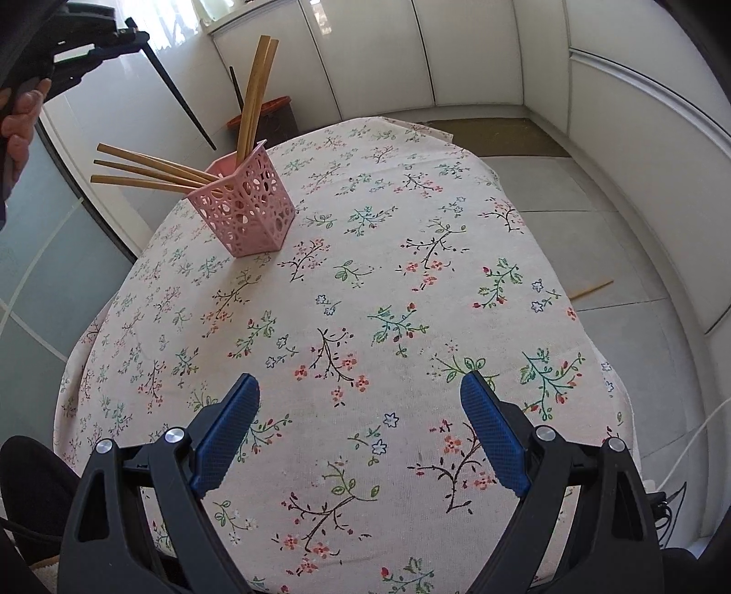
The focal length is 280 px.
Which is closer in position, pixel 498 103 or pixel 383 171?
pixel 383 171

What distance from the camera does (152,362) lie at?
24.6 cm

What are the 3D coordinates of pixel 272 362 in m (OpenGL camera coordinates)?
(-0.068, -0.047, -0.209)

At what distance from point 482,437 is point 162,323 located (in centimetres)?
34.3

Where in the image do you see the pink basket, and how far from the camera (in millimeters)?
(244, 208), 244 millimeters

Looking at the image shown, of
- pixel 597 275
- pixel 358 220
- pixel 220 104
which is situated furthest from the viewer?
pixel 220 104

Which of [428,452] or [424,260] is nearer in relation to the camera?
[428,452]

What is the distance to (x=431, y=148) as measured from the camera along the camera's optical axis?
34.9cm

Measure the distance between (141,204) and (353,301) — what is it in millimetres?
709

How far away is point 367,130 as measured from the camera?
0.421 metres

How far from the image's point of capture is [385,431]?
158mm

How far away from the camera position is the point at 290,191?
367 mm

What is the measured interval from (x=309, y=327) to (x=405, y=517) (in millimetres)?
153

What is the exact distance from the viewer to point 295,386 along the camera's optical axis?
0.629ft

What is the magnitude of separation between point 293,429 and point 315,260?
155 mm

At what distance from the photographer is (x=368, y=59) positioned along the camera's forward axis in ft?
2.615

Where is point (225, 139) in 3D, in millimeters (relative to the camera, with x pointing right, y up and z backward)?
(-532, 640, -880)

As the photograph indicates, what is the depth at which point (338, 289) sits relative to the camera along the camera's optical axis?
9.22 inches

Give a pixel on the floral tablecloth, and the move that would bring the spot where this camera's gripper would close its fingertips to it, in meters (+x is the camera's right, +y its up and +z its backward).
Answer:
(365, 320), offset (0.003, 0.023, -0.081)
